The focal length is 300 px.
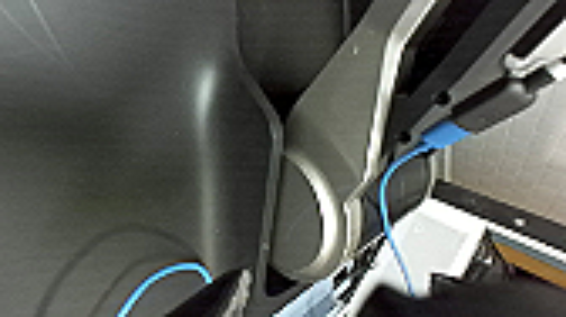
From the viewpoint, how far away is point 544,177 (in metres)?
1.342

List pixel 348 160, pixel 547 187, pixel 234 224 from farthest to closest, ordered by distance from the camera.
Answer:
pixel 547 187 → pixel 234 224 → pixel 348 160

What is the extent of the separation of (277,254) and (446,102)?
0.167 metres

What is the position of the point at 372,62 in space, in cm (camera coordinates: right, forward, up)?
(5.8, 18.7, 6.5)

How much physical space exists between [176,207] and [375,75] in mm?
161

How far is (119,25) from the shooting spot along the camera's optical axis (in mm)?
166

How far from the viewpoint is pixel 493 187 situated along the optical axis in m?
1.640

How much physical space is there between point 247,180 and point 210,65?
0.279 ft

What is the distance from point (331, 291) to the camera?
16.23 inches

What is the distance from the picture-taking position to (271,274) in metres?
0.292

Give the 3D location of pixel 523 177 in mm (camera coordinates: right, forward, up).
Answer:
(1163, 1427, -49)

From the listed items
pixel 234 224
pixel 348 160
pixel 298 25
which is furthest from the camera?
pixel 298 25

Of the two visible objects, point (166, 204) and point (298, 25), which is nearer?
point (166, 204)

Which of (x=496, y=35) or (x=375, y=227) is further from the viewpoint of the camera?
(x=375, y=227)

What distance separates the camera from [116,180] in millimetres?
185

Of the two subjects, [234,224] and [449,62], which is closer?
[449,62]

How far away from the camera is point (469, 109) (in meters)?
0.154

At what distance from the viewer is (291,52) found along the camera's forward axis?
299mm

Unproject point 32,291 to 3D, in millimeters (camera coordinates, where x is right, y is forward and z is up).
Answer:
(-136, 165, -69)

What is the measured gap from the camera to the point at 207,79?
0.686ft

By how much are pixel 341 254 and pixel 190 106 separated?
0.486 ft

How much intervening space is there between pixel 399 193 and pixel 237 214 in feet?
0.466

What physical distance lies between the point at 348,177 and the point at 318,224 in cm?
4.1
